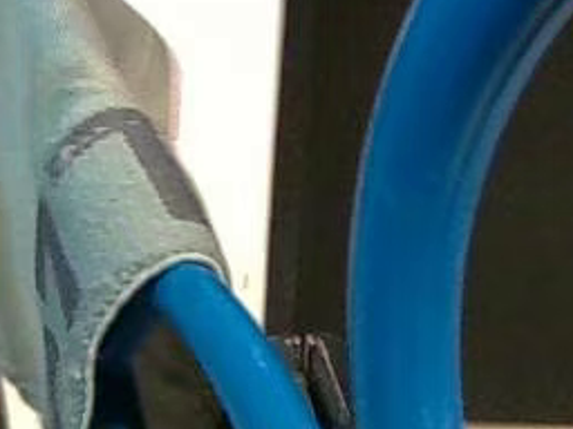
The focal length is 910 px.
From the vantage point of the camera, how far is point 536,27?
6.4cm

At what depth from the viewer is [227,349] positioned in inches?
3.12

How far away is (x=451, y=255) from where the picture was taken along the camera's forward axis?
0.062 m

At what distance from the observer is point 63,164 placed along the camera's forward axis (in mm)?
119

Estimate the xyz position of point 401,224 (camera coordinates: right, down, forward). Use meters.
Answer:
(0.008, 0.001, 0.060)

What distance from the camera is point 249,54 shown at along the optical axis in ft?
2.805

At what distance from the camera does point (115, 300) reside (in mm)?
97

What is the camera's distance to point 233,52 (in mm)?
854

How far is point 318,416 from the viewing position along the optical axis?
7.9cm

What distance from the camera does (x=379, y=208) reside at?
0.201 ft
